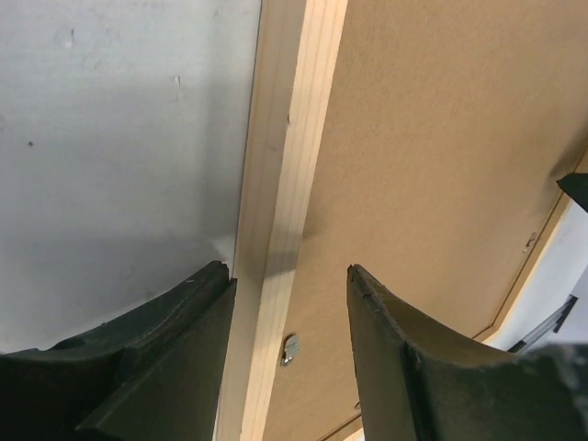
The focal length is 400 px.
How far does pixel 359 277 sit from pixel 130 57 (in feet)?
0.29

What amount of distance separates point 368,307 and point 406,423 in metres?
0.04

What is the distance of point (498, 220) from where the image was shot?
0.967 feet

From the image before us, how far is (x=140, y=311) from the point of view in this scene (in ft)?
0.31

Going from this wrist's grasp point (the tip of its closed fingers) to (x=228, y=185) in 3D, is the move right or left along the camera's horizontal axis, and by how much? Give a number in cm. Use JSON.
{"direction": "left", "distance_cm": 2.0}

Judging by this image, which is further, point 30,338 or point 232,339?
point 232,339

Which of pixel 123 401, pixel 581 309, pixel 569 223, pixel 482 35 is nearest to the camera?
pixel 123 401

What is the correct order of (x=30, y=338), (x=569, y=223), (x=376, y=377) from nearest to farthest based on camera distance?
(x=376, y=377) → (x=30, y=338) → (x=569, y=223)

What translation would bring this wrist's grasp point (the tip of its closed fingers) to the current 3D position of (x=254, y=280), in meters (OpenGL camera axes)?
(-0.012, -0.004, -0.001)

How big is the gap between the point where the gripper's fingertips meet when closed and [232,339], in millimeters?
44

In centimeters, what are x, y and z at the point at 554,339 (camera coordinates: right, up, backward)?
(55.0, -25.1, -81.8)

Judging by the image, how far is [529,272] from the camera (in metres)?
0.40

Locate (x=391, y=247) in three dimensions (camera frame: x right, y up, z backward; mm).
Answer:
(53, -15, -215)

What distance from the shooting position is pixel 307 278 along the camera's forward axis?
179mm

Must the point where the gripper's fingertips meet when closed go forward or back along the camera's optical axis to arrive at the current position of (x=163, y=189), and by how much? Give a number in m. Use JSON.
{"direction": "back", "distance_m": 0.025}

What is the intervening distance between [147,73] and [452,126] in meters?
0.15

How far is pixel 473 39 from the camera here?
0.17 meters

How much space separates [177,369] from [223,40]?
0.09m

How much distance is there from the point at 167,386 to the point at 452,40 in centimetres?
16.8

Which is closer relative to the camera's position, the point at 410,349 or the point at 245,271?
the point at 410,349

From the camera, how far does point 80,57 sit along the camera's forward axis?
3.73 inches

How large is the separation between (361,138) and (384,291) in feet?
0.24

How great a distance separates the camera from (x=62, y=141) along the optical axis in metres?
0.10

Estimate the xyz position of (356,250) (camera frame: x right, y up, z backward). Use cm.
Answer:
(3.0, -1.5, -19.4)

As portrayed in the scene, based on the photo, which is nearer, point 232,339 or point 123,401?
point 123,401

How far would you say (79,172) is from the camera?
107mm

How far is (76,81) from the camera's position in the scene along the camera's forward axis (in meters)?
0.10
